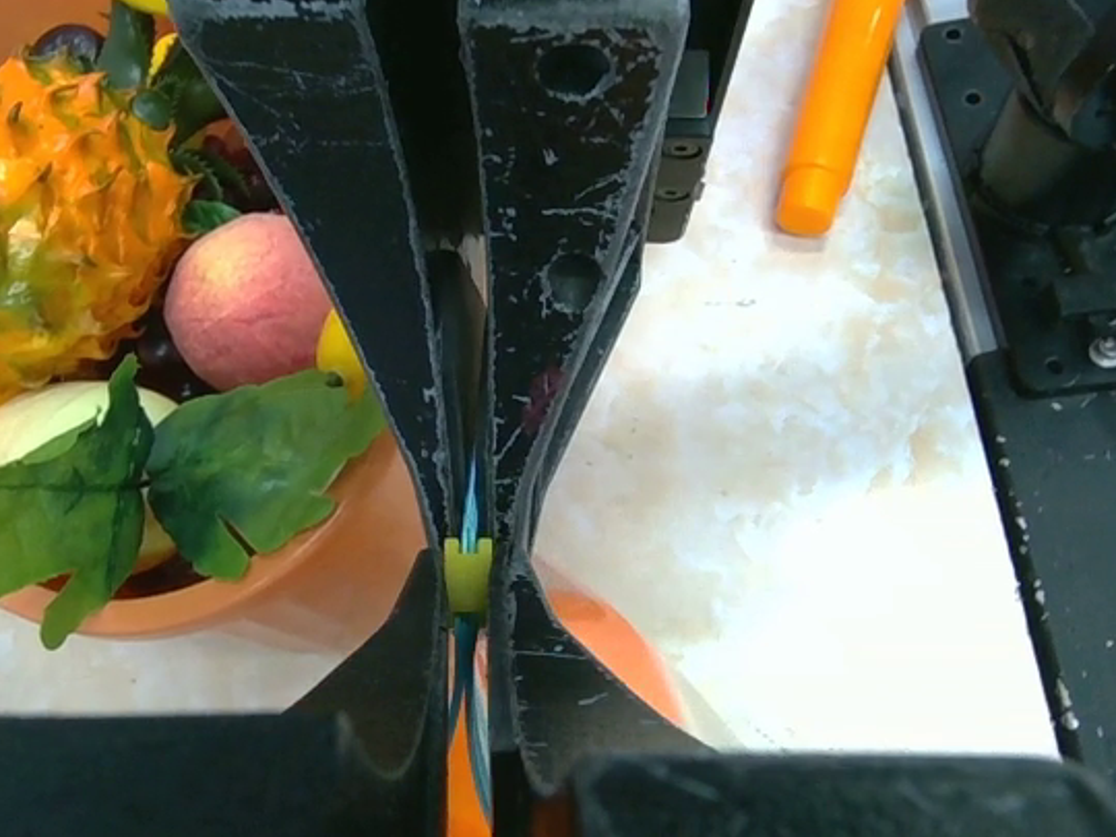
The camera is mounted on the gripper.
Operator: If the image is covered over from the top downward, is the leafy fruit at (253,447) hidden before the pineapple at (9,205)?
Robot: no
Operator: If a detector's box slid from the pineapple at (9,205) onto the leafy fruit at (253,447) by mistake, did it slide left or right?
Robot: right
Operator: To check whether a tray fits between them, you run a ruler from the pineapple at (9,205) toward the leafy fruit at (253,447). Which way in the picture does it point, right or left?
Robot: right
